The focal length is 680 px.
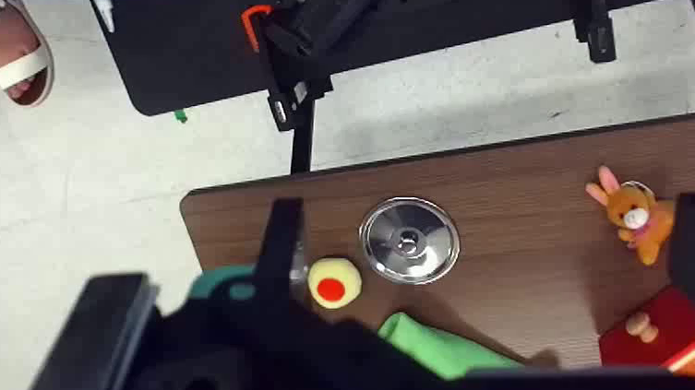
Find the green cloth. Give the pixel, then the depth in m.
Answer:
(444, 348), 0.678 m

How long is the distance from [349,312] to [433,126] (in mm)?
718

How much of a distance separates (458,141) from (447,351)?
2.482 ft

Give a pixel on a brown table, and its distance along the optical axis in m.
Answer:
(524, 228), 0.638 m

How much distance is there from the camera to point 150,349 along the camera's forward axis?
0.11m

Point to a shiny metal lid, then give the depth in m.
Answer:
(410, 241), 0.665 m

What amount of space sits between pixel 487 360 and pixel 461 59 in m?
0.75

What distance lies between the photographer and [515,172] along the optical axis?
2.021 ft

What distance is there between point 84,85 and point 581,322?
1.21m

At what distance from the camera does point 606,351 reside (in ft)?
2.12

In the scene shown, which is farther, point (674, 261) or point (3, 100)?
point (3, 100)

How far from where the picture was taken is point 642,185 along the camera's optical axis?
1.945ft

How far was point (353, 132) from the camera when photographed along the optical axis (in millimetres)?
1418

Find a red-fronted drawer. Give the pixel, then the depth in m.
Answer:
(668, 321), 0.589 m

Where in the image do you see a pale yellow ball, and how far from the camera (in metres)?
(336, 278), 0.674 metres

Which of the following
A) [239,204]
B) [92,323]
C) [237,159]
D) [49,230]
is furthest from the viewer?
[49,230]

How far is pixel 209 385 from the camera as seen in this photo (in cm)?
11.6

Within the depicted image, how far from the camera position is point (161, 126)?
1496 millimetres

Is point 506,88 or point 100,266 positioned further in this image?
point 100,266

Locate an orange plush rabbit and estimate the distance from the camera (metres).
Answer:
[637,219], 0.578 metres

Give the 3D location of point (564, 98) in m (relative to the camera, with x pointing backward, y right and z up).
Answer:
(-1.285, 0.421, 0.188)

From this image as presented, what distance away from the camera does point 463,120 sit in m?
1.35

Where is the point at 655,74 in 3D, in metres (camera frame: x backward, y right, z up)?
(-1.224, 0.574, 0.225)
